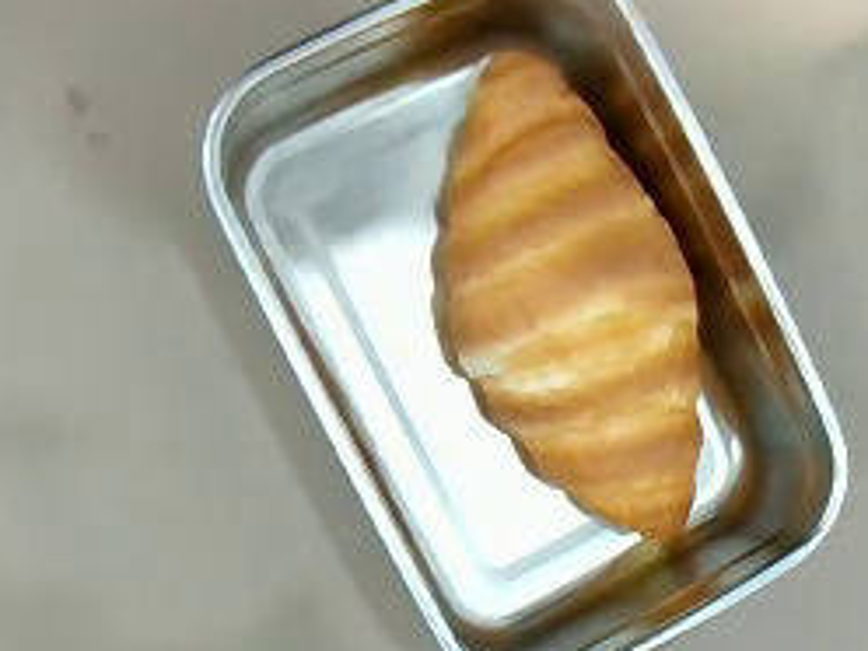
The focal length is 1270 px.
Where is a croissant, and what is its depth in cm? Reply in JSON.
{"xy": [568, 295], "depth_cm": 33.9}
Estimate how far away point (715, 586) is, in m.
0.346
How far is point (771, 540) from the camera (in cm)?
35.1
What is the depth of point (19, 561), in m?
0.364
